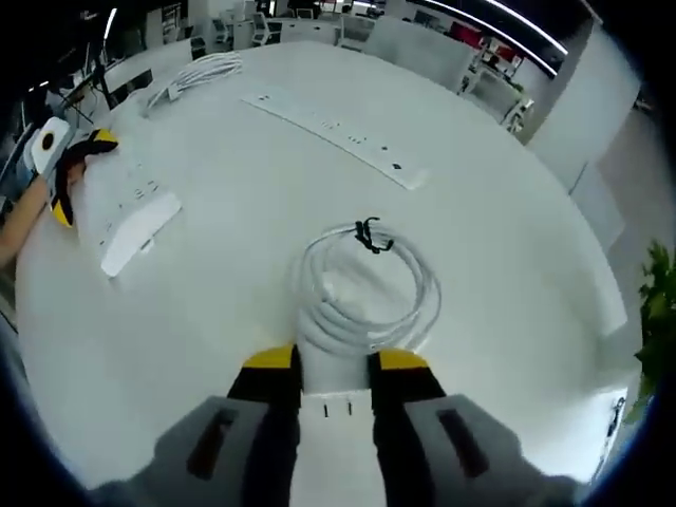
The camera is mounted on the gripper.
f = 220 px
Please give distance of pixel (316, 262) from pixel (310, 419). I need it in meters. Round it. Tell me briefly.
Roughly 0.11 metres in a straight line.
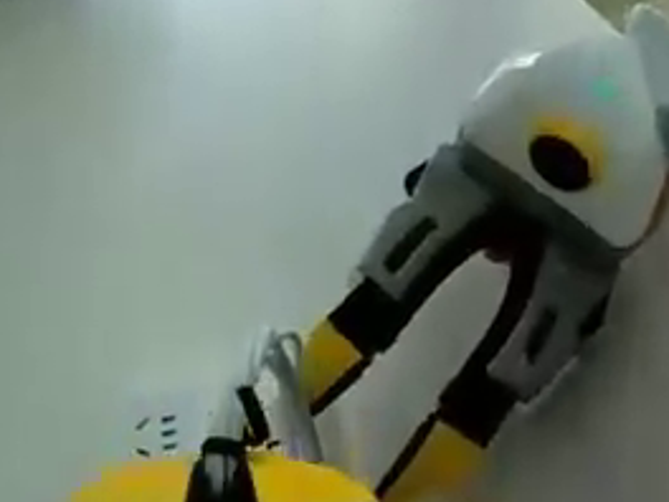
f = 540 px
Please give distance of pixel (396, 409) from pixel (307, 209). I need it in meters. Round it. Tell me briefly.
Roughly 0.13 metres in a straight line.
